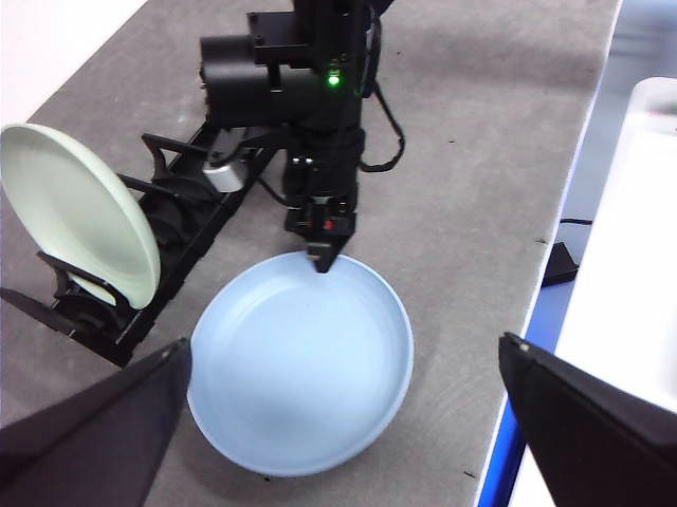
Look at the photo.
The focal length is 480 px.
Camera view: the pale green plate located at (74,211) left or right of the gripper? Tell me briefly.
Looks like left.

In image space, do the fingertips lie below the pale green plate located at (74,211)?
Yes.

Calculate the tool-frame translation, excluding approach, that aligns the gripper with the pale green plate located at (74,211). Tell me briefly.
You'd move 26.7cm left and 5.5cm down.

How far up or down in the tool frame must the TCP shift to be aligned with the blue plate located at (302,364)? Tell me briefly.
You'd move 17.4cm down.

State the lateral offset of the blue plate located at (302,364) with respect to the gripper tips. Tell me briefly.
Roughly 4.0cm left.

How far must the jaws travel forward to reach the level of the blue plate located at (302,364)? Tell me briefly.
25.7cm along the approach axis.

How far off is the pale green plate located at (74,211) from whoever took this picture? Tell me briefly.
Roughly 47.4cm from the viewpoint.

